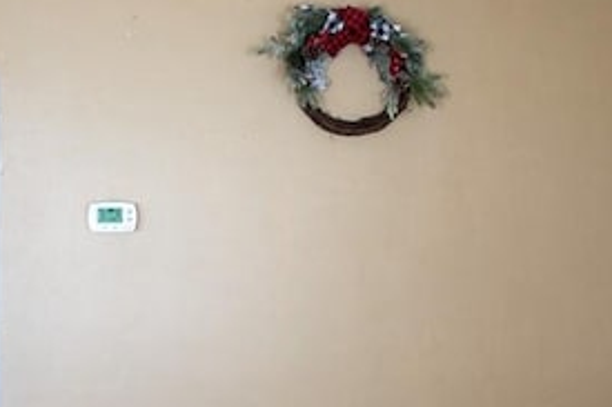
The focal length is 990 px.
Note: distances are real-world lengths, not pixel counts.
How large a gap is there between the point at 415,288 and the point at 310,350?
1.16 ft

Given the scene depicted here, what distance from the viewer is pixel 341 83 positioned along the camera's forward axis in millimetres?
2891

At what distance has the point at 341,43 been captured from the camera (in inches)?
111

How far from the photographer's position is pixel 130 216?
2830mm

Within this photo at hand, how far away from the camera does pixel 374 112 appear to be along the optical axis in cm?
292

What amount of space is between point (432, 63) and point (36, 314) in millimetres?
1365

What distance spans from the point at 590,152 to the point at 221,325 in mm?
1189

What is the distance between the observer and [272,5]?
2.88m

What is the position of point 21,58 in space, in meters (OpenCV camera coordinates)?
(-0.83, -0.42, 2.80)

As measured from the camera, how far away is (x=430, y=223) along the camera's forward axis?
2.96m

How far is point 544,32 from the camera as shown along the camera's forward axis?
9.85 feet

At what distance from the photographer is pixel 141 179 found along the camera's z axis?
2.85 m

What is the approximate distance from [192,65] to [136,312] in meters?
0.74

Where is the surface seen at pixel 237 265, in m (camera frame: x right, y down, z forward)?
(-0.20, 0.18, 2.89)

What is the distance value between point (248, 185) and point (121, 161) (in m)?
0.38

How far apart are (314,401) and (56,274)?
0.84 metres

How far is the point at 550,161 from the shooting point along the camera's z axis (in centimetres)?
301

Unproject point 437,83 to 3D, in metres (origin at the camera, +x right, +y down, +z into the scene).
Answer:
(0.37, -0.35, 2.94)
